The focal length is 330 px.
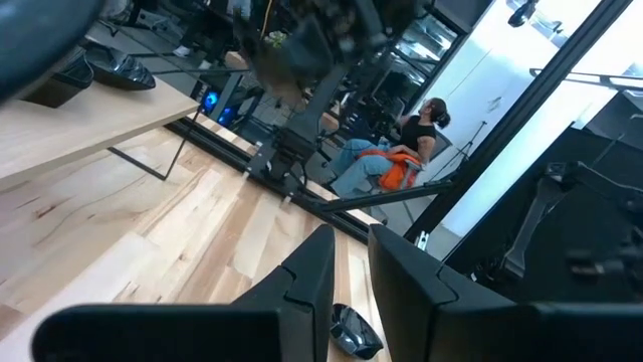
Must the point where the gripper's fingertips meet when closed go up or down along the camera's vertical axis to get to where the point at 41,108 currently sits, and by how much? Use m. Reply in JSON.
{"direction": "up", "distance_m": 0.085}

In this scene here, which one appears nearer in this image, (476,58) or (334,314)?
(334,314)

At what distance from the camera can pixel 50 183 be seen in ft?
1.336

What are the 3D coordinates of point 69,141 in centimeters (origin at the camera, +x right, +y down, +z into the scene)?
(-21.0, -3.5, 26.6)

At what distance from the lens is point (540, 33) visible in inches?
142.40

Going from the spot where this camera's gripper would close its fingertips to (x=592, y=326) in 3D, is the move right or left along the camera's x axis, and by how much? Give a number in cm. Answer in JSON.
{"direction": "right", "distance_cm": 1.9}

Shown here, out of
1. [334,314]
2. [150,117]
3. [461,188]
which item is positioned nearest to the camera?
[150,117]

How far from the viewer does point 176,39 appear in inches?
146.00

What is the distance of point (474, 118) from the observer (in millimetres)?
3905

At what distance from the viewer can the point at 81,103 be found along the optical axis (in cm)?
32.0

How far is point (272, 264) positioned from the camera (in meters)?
0.529

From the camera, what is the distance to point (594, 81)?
320.0 cm

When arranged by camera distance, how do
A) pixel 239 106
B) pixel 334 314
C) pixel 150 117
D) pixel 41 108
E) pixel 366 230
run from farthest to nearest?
pixel 239 106
pixel 366 230
pixel 334 314
pixel 150 117
pixel 41 108

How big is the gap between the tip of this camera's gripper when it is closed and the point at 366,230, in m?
0.722

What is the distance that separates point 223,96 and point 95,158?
200.3 centimetres

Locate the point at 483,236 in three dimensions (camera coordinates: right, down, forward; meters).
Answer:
(1.456, 0.478, 2.948)

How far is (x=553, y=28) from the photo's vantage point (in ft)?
12.128

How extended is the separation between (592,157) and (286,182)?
262.2 centimetres

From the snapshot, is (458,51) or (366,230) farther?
(458,51)

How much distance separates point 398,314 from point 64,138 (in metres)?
0.304

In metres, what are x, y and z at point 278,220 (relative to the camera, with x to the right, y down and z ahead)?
(-0.090, 0.073, 0.652)

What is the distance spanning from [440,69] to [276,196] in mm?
3712

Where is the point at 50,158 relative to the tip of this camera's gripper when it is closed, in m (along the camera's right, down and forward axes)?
(-0.212, -0.038, 0.129)

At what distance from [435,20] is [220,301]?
4.188 m

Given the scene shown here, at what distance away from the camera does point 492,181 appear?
3597mm

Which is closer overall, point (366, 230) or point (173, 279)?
point (173, 279)

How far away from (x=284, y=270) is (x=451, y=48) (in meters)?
4.339
